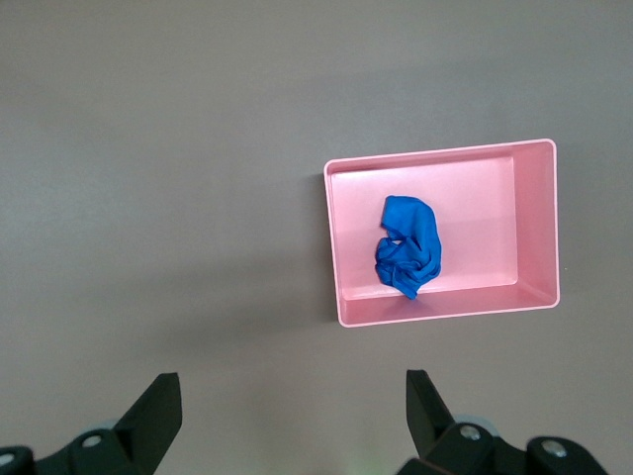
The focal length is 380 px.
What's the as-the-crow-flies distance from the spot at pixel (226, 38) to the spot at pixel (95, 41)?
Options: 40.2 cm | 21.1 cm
21.1 cm
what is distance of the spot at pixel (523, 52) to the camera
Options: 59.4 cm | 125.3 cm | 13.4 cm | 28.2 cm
59.4 cm
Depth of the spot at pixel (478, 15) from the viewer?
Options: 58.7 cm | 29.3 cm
58.7 cm
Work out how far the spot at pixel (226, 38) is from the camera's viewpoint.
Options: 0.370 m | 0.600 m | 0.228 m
0.600 m
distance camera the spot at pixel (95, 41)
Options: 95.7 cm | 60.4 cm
60.4 cm
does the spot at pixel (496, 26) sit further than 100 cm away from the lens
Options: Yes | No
No
